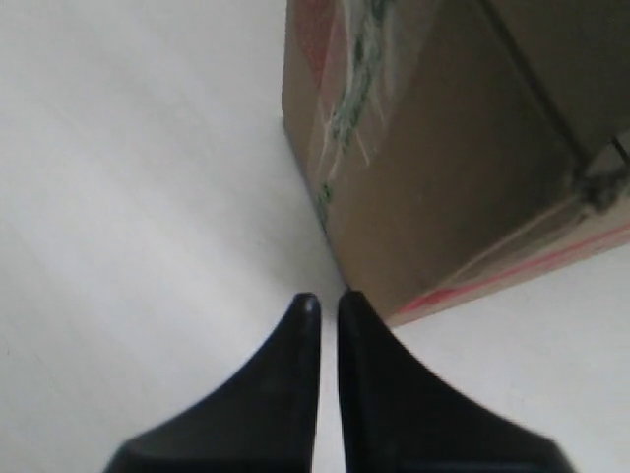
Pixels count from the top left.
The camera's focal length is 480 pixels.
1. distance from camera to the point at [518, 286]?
About 26.2 centimetres.
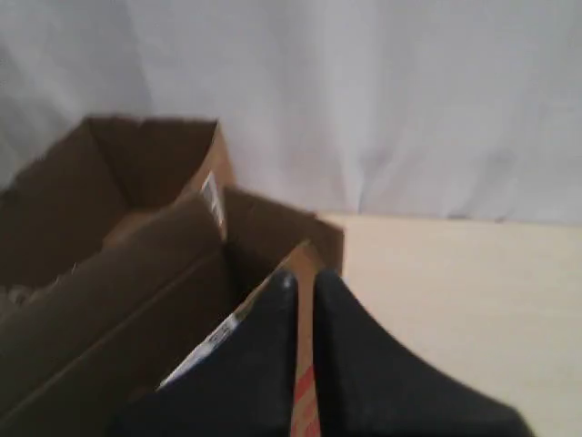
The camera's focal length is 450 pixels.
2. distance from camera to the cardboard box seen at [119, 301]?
About 35.3 centimetres.
